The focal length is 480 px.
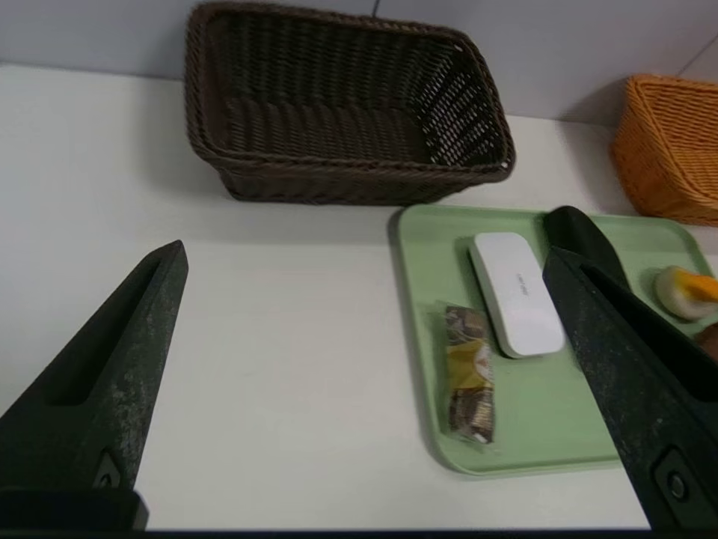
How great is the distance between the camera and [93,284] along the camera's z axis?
0.390 meters

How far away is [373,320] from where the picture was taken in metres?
0.444

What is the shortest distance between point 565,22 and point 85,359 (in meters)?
0.599

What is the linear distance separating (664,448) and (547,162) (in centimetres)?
58.3

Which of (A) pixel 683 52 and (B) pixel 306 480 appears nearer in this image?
(B) pixel 306 480

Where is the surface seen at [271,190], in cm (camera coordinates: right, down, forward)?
(-8.1, -7.3, 44.5)

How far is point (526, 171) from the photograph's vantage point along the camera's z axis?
596 millimetres

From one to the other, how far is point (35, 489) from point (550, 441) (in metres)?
0.445

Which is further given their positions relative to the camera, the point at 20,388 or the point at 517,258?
the point at 517,258

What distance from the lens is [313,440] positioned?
379 millimetres

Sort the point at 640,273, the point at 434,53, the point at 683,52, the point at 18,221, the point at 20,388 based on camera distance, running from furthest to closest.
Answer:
the point at 683,52 > the point at 640,273 > the point at 434,53 > the point at 18,221 > the point at 20,388

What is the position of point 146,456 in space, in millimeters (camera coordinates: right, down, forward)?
(-156, 137, 341)

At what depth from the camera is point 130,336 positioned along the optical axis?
8.5 cm

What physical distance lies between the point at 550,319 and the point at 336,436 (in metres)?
0.226

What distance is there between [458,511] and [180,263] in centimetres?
35.3

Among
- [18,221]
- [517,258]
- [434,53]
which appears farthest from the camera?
[434,53]

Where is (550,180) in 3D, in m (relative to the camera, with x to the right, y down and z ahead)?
(0.230, -0.107, 0.598)

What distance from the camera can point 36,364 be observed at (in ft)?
1.145

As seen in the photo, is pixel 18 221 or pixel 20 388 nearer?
pixel 20 388

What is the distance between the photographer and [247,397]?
0.381 meters

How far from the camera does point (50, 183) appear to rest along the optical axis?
1.388ft

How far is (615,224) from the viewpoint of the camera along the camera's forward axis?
1.918 ft

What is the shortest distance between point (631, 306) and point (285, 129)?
1.523 ft
